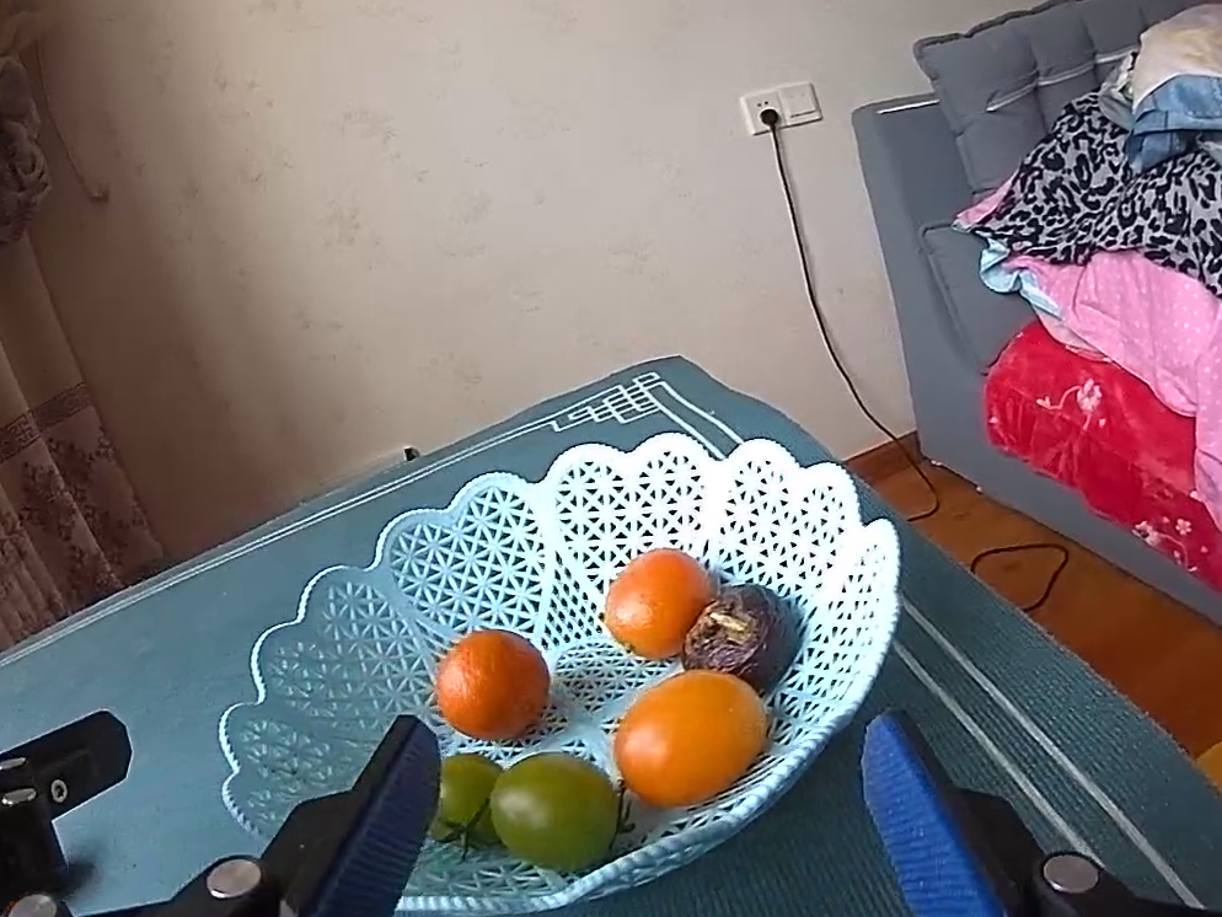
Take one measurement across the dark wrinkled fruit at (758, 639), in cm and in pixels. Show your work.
Physical size ≈ 3.2 cm
Endpoints: (698, 619), (795, 652)
Apparent size = sqrt((795 - 698)^2 + (652 - 619)^2) = 102 px
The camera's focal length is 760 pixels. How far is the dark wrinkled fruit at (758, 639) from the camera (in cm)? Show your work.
Depth = focal length * physical size / apparent size = 760 * 3.2 / 102 = 23.8 cm
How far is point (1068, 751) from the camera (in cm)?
18.9
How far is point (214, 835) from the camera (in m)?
0.252
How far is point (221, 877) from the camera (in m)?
0.070
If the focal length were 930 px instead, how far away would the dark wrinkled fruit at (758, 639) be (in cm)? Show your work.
Depth = focal length * physical size / apparent size = 930 * 3.2 / 102 = 29.2 cm
